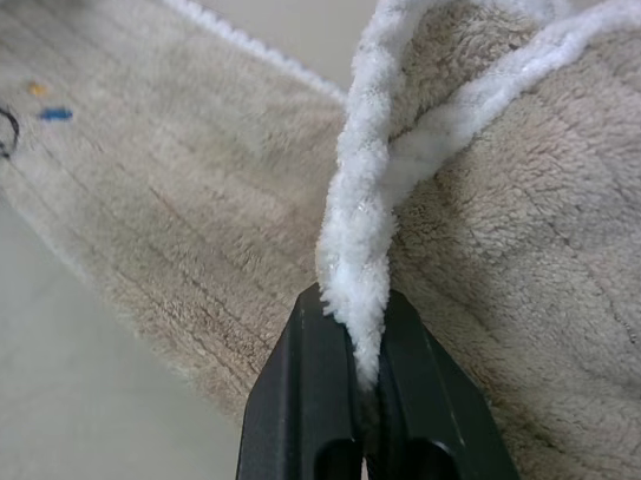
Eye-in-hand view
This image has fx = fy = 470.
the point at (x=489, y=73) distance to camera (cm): 9.0
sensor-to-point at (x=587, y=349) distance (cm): 8.3
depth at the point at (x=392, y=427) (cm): 6.1
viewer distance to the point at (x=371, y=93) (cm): 8.0
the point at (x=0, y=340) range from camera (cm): 14.2
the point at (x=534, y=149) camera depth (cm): 8.2
